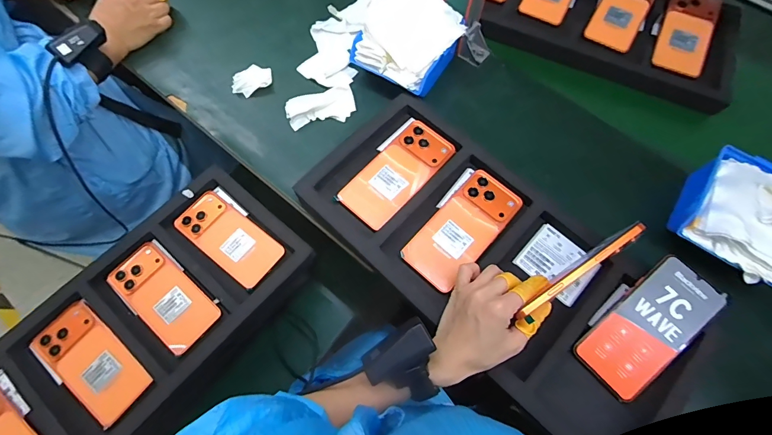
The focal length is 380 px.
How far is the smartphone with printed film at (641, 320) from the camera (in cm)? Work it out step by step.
Edges: (598, 377), (699, 276)
Physical size across the line of sight ≈ 15.8 cm
Size in the image = √((699 − 598)² + (377 − 276)²) = 143 px
Distance = focal length × physical size / size in the image = 380 × 15.8 / 143 = 42.0 cm
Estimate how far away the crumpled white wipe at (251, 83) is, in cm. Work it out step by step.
Edges: (232, 91), (271, 70)
Physical size across the line of sight ≈ 7.0 cm
Size in the image = √((271 − 232)² + (91 − 70)²) = 44 px
Distance = focal length × physical size / size in the image = 380 × 7.0 / 44 = 60.5 cm
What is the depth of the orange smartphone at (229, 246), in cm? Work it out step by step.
Edges: (192, 204), (269, 271)
Physical size across the line of sight ≈ 15.3 cm
Size in the image = √((269 − 192)² + (271 − 204)²) = 102 px
Distance = focal length × physical size / size in the image = 380 × 15.3 / 102 = 57.0 cm
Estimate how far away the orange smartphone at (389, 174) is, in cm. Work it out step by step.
Edges: (435, 131), (355, 215)
Physical size across the line of sight ≈ 15.7 cm
Size in the image = √((435 − 355)² + (215 − 131)²) = 116 px
Distance = focal length × physical size / size in the image = 380 × 15.7 / 116 = 51.4 cm
